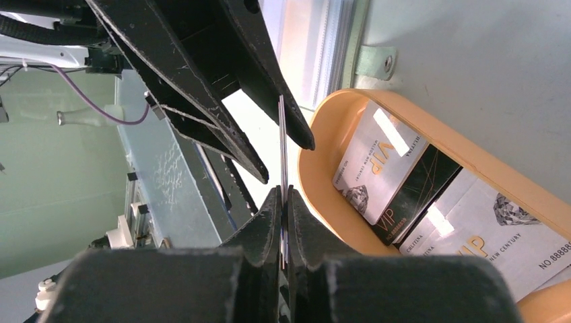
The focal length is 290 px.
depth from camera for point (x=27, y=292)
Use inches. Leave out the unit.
65
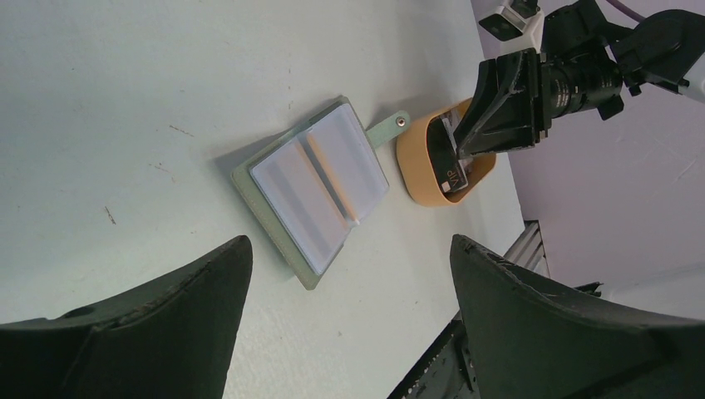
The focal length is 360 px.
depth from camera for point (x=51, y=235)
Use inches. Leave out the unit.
7
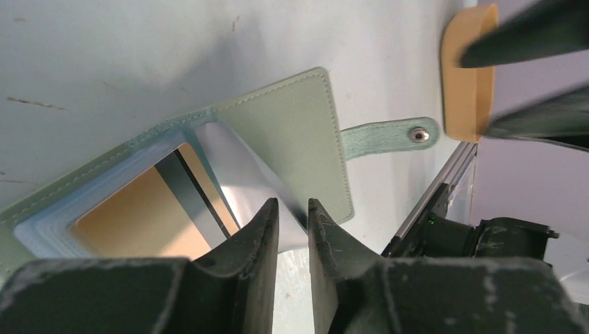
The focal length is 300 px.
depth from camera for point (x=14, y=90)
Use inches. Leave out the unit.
4
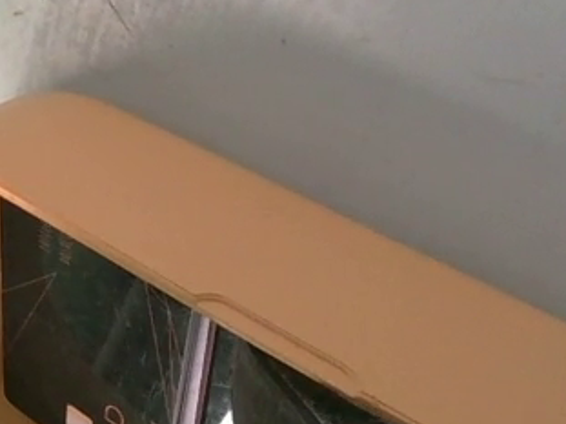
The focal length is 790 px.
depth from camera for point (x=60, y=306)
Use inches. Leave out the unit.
7
